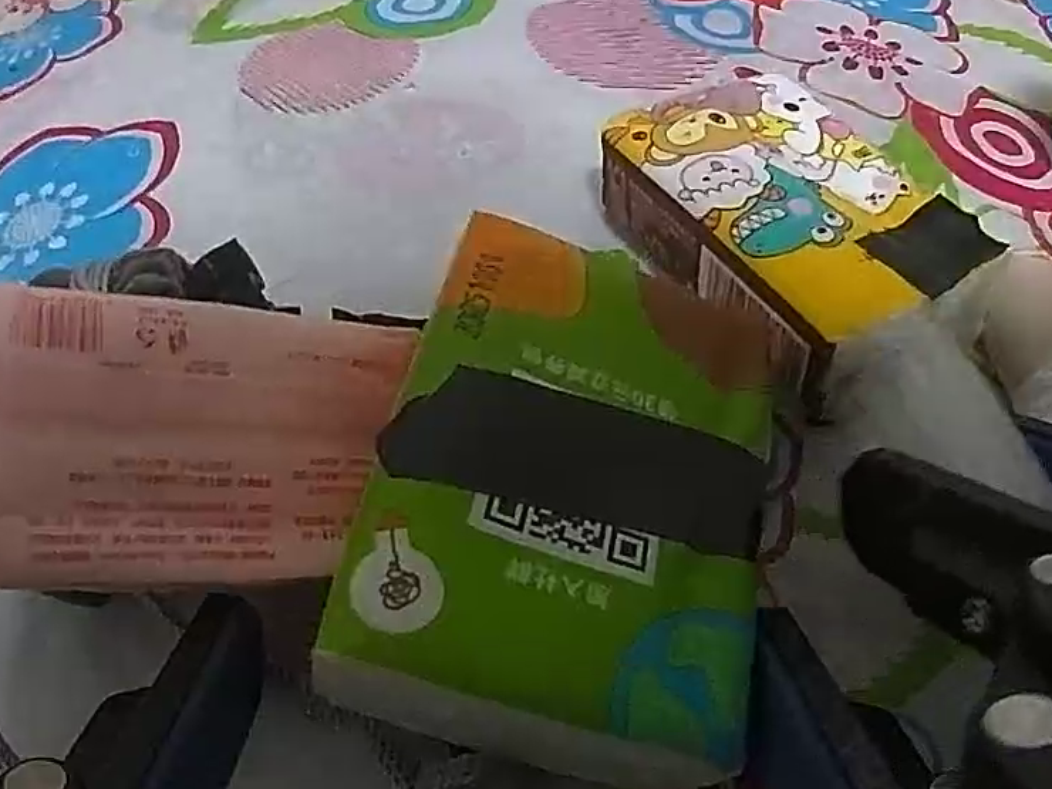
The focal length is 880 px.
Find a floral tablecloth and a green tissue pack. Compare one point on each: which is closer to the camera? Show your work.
Floral tablecloth: at (198, 103), depth ≈ 23.3 cm
Green tissue pack: at (553, 529), depth ≈ 10.4 cm
Depths: 10.4 < 23.3
Answer: green tissue pack
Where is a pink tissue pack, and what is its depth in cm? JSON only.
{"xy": [113, 437], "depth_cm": 10.4}
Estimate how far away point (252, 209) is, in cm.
19.8
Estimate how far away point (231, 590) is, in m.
0.110
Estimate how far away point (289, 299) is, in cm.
17.8
